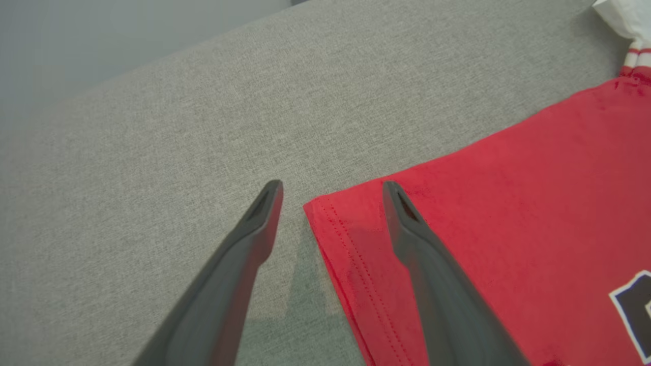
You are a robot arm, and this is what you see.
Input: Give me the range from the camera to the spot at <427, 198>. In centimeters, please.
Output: roughly 15.7 cm
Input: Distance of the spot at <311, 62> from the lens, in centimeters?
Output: roughly 20.5 cm
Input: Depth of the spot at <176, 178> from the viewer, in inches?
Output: roughly 7.0 in
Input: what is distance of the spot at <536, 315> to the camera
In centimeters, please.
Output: roughly 12.9 cm
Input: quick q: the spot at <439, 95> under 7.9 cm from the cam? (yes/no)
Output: no
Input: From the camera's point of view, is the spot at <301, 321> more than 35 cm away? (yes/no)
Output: no
